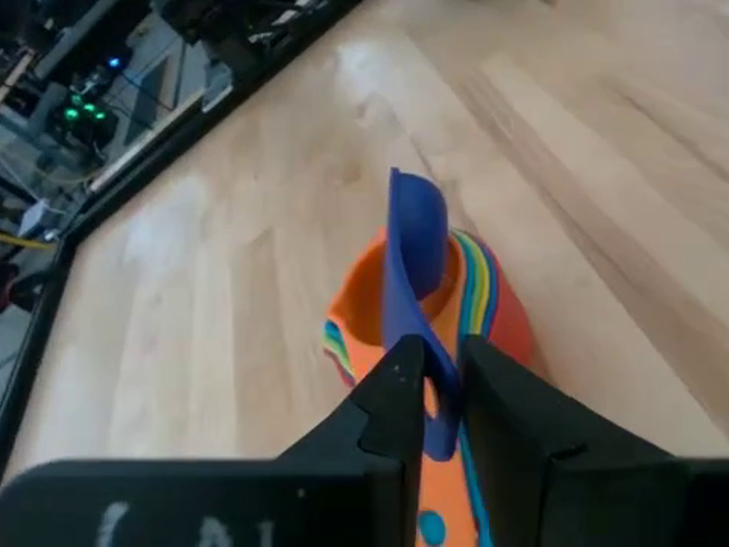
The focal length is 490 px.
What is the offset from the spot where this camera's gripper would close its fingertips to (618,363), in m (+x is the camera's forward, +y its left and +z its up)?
(0.092, -0.090, -0.018)

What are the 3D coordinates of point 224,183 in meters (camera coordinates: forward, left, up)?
(0.543, 0.151, 0.098)

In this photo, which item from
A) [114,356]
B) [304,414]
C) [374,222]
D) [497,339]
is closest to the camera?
[497,339]

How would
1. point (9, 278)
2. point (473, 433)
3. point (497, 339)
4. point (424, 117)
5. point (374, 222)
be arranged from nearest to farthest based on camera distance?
point (473, 433) < point (497, 339) < point (374, 222) < point (424, 117) < point (9, 278)

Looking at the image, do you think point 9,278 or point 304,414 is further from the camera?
point 9,278

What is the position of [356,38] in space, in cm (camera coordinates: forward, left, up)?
(54.5, 0.9, 25.9)

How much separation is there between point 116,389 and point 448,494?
1.257ft

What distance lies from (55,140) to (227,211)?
4722mm

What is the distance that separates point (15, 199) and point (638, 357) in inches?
197.65

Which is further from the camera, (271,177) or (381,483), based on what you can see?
(271,177)

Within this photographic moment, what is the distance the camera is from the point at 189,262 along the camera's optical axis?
49.4 centimetres

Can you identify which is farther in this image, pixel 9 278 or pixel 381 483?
pixel 9 278

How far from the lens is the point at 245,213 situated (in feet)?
1.564

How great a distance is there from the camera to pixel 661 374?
0.616ft

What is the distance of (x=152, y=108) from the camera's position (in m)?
4.283

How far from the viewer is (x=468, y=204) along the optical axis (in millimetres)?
304

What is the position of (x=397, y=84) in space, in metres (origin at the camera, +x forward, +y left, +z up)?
(0.437, -0.029, 0.168)

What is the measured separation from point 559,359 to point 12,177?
5.007m

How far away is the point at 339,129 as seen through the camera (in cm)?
45.3

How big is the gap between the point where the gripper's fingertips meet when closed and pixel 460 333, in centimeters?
7.3

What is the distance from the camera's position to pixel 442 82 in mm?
395

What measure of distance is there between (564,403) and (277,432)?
0.254 meters

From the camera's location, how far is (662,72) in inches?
10.51

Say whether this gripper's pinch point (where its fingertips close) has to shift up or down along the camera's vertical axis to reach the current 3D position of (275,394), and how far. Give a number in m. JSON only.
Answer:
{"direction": "down", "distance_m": 0.057}

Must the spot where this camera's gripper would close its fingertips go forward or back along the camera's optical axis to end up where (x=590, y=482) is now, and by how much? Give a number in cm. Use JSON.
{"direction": "back", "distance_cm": 6.1}

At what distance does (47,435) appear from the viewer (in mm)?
477

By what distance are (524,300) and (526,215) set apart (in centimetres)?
5.5
